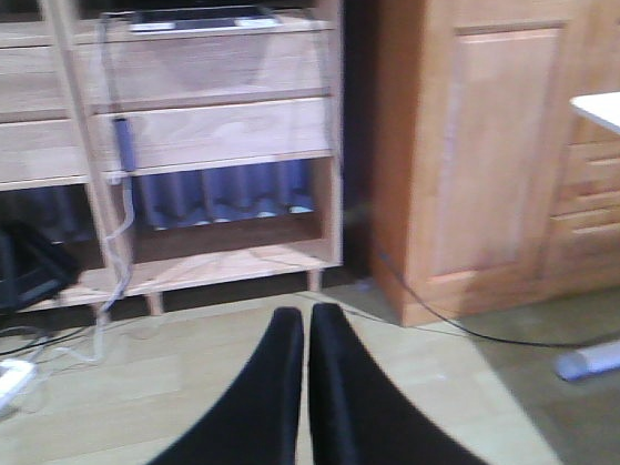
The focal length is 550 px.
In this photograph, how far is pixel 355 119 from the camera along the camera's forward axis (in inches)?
59.94

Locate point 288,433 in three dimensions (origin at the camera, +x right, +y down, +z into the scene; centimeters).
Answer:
(-0.3, 2.6, 7.2)

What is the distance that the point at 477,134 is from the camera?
1236mm

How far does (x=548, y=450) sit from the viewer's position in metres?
1.162

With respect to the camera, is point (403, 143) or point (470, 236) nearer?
point (403, 143)

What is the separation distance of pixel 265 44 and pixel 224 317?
742mm

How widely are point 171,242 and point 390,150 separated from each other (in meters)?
0.731

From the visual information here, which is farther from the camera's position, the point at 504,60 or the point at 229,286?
the point at 229,286

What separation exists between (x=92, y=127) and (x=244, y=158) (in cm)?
34.5

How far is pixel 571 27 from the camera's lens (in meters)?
1.160

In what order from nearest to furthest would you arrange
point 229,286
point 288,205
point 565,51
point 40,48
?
point 40,48 → point 565,51 → point 229,286 → point 288,205

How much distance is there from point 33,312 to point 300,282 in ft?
2.461

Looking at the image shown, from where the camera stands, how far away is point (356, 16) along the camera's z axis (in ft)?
4.563

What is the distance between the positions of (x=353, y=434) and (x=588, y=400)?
1.391 meters

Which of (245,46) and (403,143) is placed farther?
(403,143)

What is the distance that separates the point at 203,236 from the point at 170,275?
7.67 inches

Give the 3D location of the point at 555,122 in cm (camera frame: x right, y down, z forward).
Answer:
(56.9, -25.6, 127.1)

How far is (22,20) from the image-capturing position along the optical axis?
123.4cm

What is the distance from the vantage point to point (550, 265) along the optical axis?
4.928ft

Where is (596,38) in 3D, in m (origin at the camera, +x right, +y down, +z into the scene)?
(0.625, -0.425, 1.188)

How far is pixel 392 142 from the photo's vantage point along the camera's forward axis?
1.339 m

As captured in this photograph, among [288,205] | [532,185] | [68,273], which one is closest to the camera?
[532,185]

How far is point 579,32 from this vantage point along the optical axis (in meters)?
1.171
